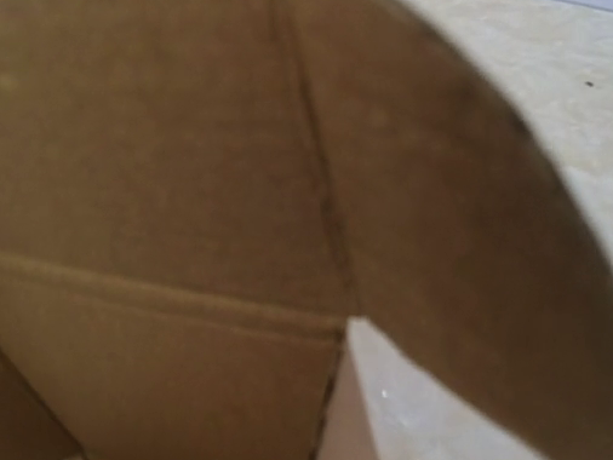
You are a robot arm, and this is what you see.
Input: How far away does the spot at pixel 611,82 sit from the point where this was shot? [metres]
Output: About 0.410 m.
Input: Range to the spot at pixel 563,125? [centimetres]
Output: About 38.1 cm.
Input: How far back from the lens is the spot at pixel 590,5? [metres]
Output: About 0.500 m.
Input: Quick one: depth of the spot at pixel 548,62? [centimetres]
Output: About 43.1 cm.
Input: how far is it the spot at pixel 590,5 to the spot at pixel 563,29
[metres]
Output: About 0.070 m.
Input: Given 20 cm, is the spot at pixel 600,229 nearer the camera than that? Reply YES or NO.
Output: NO.
